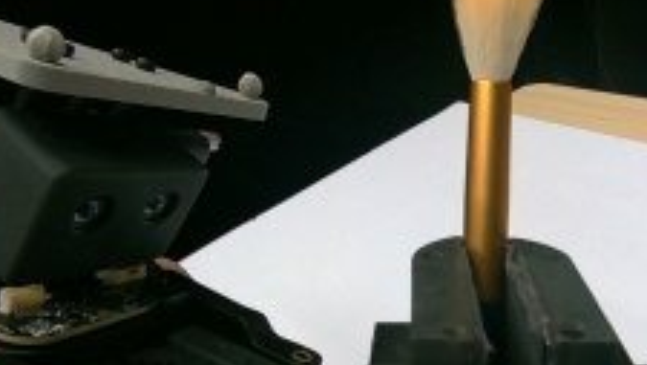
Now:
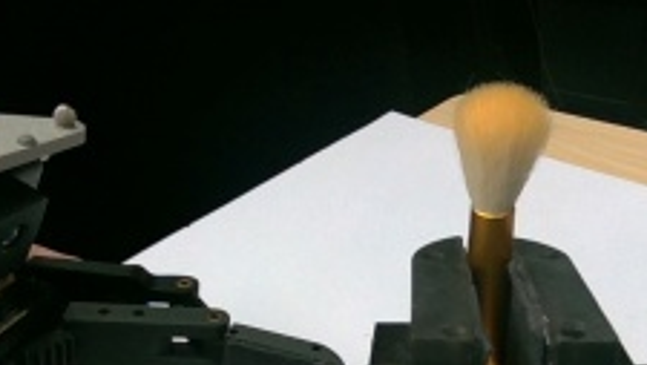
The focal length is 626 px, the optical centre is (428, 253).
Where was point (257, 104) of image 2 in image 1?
[313, 109]
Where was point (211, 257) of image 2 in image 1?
[280, 247]
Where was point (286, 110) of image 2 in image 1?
[342, 115]
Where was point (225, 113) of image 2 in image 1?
[283, 118]
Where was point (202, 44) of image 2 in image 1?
[261, 49]
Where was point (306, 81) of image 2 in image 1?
[361, 86]
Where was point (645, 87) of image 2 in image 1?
out of view
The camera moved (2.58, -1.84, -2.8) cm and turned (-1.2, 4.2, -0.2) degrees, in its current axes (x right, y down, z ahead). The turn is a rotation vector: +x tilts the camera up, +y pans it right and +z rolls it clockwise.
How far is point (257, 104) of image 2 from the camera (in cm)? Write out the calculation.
Match in image 1: (313, 109)
Lens distortion: small
Without the rotation = (313, 109) rotated by (1.2, -4.2, 0.2) degrees = (265, 92)
Disparity in y = 92 - 104 = -12 px
Pixels from centre = 92 - 253 = -161 px
Depth = (focal length * move down - pixels from centre * move ahead) / disparity = (626 * (-1.84) - (-161) * (-2.8)) / (-12) = (-1151.84 - 450.8) / (-12) = -1602.64 / (-12) = 133.6 cm
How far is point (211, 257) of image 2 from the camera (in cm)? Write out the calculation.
Match in image 1: (280, 247)
Lens distortion: small
Without the rotation = (280, 247) rotated by (1.2, -4.2, 0.2) degrees = (231, 233)
Disparity in y = 233 - 257 = -24 px
Pixels from centre = 233 - 253 = -20 px
Depth = (focal length * move down - pixels from centre * move ahead) / disparity = (626 * (-1.84) - (-20) * (-2.8)) / (-24) = (-1151.84 - 56) / (-24) = -1207.84 / (-24) = 50.3 cm
